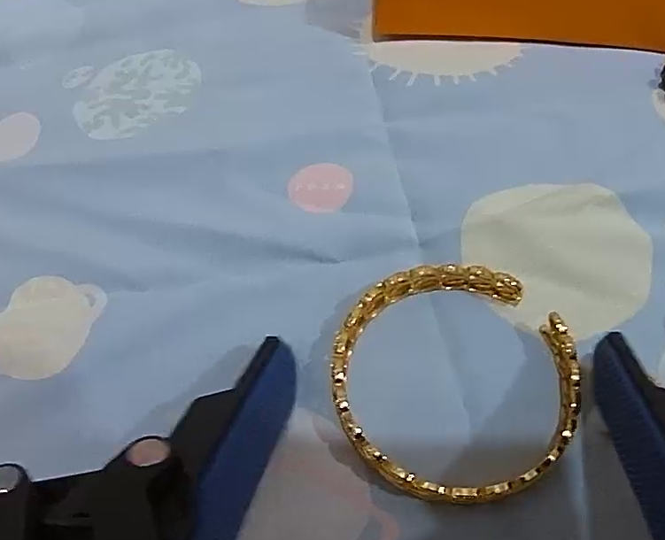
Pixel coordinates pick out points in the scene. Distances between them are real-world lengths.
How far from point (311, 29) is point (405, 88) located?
53 mm

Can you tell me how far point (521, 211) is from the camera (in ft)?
0.478

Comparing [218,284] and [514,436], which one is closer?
[514,436]

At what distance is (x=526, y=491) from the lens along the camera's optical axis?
0.350 ft

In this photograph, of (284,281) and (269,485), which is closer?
(269,485)

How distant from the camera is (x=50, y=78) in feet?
0.655

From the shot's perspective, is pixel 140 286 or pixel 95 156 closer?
pixel 140 286

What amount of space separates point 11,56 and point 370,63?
175mm

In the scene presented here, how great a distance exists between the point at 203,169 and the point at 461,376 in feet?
0.321

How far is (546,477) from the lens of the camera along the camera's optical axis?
4.25 inches

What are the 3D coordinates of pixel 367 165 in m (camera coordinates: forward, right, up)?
(0.159, 0.010, 0.031)

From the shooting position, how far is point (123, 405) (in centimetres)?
12.6

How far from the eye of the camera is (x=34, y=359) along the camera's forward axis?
0.438 ft

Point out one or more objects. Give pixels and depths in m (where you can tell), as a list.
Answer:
- orange box [580, 21]: 0.174 m
- gold bangle [453, 383]

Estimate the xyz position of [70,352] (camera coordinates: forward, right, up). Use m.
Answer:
(0.135, -0.071, -0.024)

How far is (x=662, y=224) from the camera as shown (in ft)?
0.451

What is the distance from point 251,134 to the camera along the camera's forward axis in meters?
0.171

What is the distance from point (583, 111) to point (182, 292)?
140 millimetres
